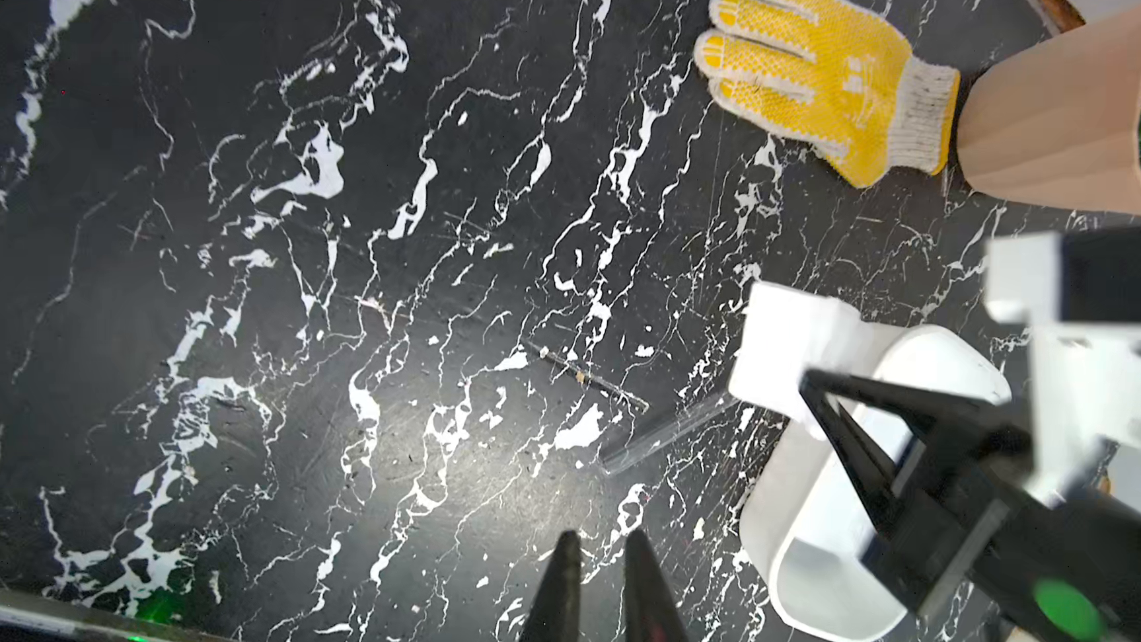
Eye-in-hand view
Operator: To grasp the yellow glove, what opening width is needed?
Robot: 10.8 cm
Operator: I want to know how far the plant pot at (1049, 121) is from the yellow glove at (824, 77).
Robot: 15.5 cm
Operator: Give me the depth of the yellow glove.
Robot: 32.1 cm
